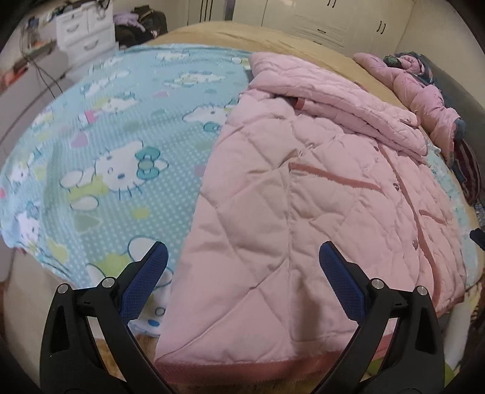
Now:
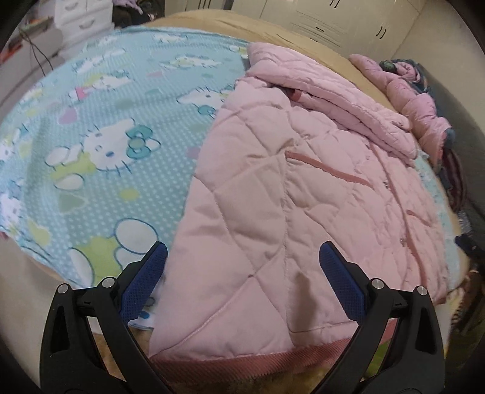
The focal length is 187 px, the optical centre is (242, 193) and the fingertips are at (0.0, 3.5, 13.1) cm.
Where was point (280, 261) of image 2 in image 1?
[283, 273]
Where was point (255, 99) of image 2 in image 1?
[258, 112]
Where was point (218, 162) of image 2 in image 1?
[221, 180]
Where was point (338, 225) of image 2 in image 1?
[344, 233]
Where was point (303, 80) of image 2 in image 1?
[305, 87]
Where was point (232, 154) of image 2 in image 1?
[235, 171]
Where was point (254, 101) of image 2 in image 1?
[256, 115]
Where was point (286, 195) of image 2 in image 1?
[290, 207]
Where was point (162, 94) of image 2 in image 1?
[168, 113]
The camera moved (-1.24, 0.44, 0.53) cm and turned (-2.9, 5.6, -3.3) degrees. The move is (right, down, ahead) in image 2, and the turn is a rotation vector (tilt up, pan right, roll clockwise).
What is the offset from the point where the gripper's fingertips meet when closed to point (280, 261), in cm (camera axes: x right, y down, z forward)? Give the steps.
In image 1: (283, 273)
Lens distortion: small
Without the rotation = (283, 273) rotated by (2.9, -5.6, 3.3) degrees = (259, 263)
Disparity in x = 259 − 280 = -21 px
Pixels from centre = 259 − 242 = 17 px
Depth = (focal length × move right − pixels from centre × move ahead) ÷ disparity = (187 × (-1.24) − 17 × 0.53) ÷ (-21) = (-231.88 − 9.01) ÷ (-21) = -240.89 ÷ (-21) = 11.5 cm
Right of the camera ≈ 2.5 cm
Down from the camera ≈ 4.5 cm
From the fingertips = (right, down, depth) − fingertips = (2.5, 4.5, 11.5) − (0.0, 3.5, 13.1) = (2.5, 1.0, -1.6) cm
Between the fingers? maybe
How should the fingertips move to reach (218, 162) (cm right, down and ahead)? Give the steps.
In image 1: (221, 180)
Lens distortion: small
Without the rotation = (221, 180) rotated by (2.9, -5.6, 3.3) degrees = (203, 168)
Disparity in x = 203 − 218 = -15 px
Pixels from centre = 203 − 242 = -39 px
Depth = (focal length × move right − pixels from centre × move ahead) ÷ disparity = (187 × (-1.24) − (-39) × 0.53) ÷ (-15) = (-231.88 − (-20.67)) ÷ (-15) = -211.21 ÷ (-15) = 14.1 cm
Right of the camera = (x − centre x) × depth ÷ focal length = (218 − 242) × 14.1 ÷ 187 = -1.8 cm
Down from the camera = (y − centre y) × depth ÷ focal length = (162 − 193) × 14.1 ÷ 187 = -2.3 cm
From the fingertips = (right, down, depth) − fingertips = (-1.8, -2.3, 14.1) − (0.0, 3.5, 13.1) = (-1.8, -5.8, 1.0) cm
Between the fingers? no
